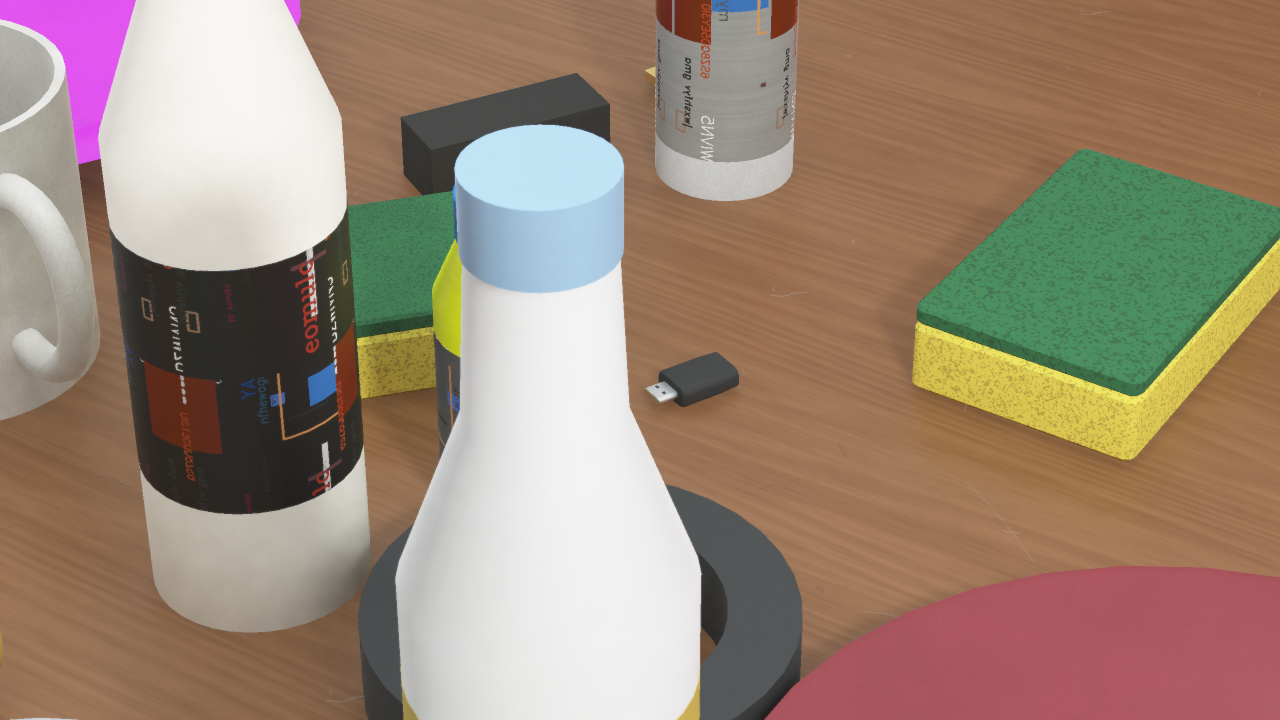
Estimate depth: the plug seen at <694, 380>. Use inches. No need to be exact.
approximately 33 inches
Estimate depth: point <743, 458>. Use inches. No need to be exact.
approximately 32 inches
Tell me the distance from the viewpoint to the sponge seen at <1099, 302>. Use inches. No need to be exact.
approximately 32 inches
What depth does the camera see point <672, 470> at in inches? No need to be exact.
approximately 32 inches
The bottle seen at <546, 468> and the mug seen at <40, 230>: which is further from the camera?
the mug
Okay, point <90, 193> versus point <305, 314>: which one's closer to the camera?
point <305, 314>
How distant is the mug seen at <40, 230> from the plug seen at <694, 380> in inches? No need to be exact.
approximately 8 inches
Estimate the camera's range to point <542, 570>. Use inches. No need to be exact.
approximately 20 inches
